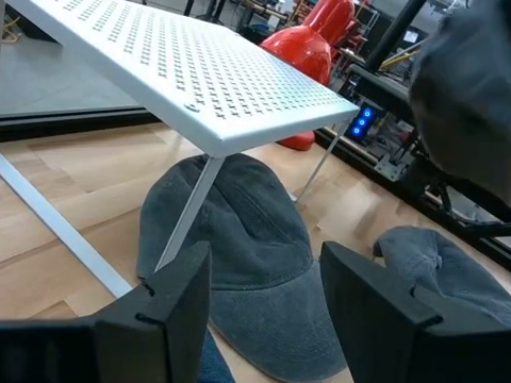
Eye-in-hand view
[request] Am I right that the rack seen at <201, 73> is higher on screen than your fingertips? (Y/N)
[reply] Y
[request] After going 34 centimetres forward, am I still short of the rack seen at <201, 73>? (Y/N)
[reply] N
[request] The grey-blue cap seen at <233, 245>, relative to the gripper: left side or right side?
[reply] left
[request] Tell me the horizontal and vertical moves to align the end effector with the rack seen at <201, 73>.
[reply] left: 3.4 centimetres, up: 5.2 centimetres
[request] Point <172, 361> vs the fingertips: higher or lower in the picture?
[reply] lower
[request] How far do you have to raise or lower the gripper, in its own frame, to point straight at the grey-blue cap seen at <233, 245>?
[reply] down: 7.3 centimetres
